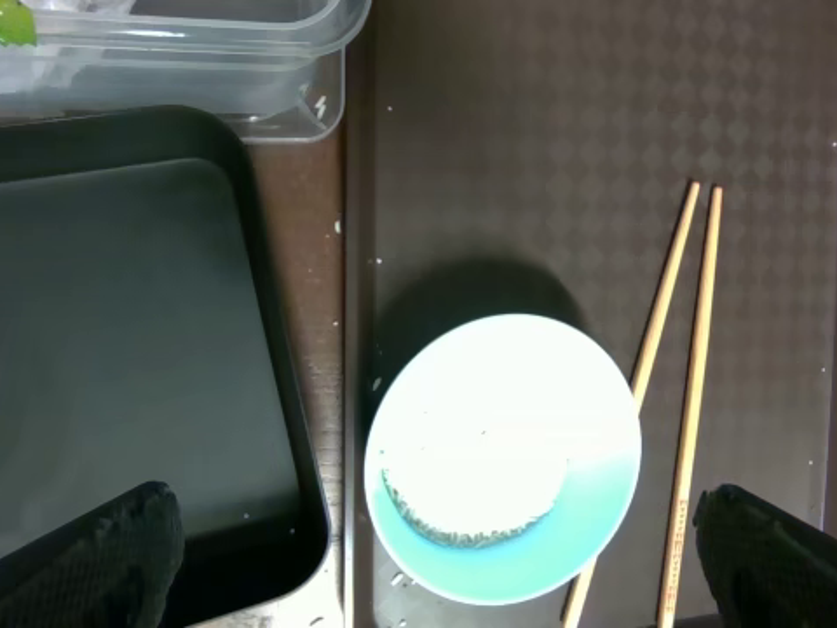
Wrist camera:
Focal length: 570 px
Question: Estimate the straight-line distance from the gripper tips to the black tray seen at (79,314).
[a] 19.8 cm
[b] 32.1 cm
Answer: a

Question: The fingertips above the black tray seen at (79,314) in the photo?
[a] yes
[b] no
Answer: b

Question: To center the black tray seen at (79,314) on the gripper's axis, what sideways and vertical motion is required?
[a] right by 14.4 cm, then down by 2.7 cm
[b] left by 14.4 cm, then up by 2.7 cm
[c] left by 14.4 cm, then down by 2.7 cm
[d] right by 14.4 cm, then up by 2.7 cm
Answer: c

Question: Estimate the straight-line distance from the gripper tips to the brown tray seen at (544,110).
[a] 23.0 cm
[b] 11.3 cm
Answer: a

